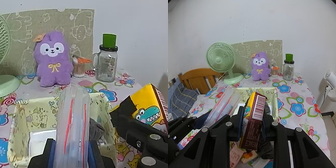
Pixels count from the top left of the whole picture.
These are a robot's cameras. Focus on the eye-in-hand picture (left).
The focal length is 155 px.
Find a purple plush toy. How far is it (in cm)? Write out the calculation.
Position in the image: (53, 62)
Edge pixels: (35, 61), (69, 56)
Span in pixels = √((69 - 35)² + (61 - 56)²) = 34 px
True span ≈ 13.1 cm
Depth = focal length × true span / span in pixels = 155 × 13.1 / 34 = 59.7 cm
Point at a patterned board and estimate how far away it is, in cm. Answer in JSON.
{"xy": [78, 28], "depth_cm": 60.4}
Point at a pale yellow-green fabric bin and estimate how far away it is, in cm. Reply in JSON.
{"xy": [20, 128], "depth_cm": 28.7}
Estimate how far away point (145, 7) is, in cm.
57.1
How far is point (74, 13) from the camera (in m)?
0.56
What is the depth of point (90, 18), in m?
0.58
